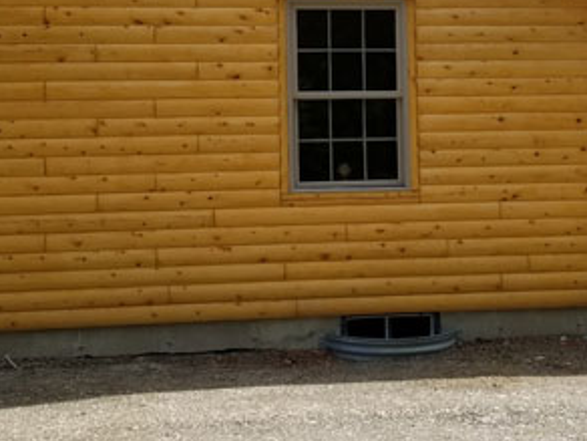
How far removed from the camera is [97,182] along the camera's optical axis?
7.79 metres

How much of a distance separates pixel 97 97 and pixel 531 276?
152 inches

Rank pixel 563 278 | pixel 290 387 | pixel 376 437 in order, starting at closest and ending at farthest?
pixel 376 437
pixel 290 387
pixel 563 278

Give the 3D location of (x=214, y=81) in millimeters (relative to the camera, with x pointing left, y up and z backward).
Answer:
(637, 1117, -7813)

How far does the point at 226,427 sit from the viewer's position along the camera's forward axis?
19.5ft

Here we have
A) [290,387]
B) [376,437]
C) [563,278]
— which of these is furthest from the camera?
[563,278]

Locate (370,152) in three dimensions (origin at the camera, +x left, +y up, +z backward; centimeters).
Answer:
(-65, 57, -813)

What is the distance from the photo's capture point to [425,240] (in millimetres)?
8115

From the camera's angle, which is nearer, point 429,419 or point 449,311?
point 429,419

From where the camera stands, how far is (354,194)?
8.00 m

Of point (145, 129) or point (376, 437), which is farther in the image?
point (145, 129)

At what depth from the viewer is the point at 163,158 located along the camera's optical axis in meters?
7.82

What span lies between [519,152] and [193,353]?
3.15 m

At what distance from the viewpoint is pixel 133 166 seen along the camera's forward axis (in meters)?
7.81

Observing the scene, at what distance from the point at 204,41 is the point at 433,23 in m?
1.90

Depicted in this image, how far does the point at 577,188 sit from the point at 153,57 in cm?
370

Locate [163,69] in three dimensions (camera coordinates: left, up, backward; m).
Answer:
(1.04, 1.21, -7.78)

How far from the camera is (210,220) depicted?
7890 millimetres

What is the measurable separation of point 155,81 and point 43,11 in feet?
3.39

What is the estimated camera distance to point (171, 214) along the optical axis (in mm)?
7862

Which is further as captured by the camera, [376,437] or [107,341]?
[107,341]

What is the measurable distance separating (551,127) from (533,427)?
10.3 ft

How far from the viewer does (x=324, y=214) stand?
315 inches
